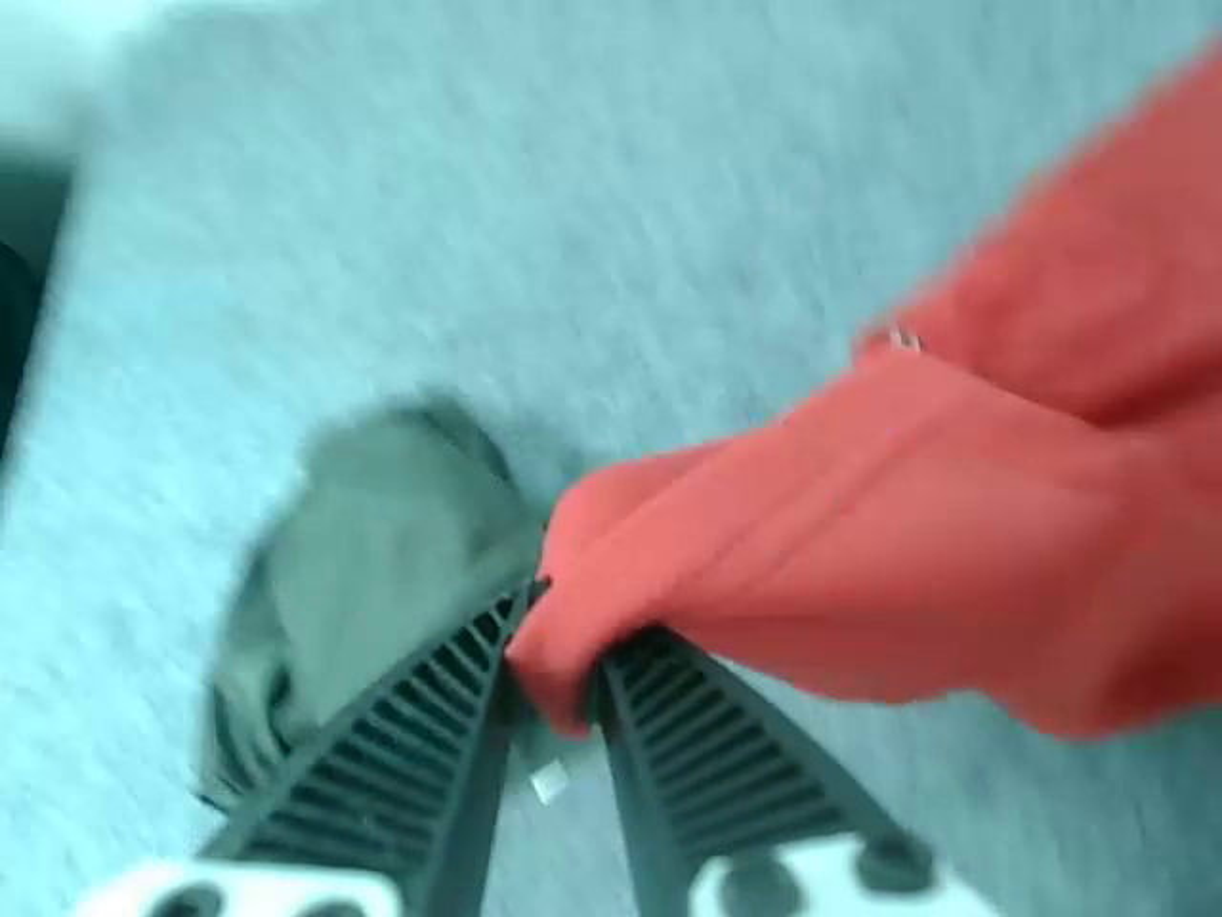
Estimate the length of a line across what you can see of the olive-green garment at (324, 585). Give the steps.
Actual size ≈ 13.9 cm
Endpoints: (212, 672), (497, 452)
Size in pixels = √((497 − 212)² + (672 − 452)²) = 360 px
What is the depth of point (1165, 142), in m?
0.228
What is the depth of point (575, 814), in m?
0.310
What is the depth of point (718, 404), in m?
0.339
